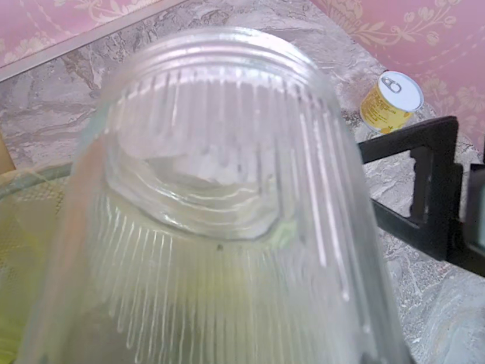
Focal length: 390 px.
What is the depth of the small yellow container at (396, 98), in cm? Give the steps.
Actual size: about 9.6 cm
Edge pixels: (373, 129), (409, 78)
Apparent size = sqrt((409 - 373)^2 + (129 - 78)^2) = 62 px
Depth = focal length * actual size / apparent size = 390 * 9.6 / 62 = 60.4 cm
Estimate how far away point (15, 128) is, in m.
0.534
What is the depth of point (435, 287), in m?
0.531
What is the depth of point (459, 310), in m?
0.520
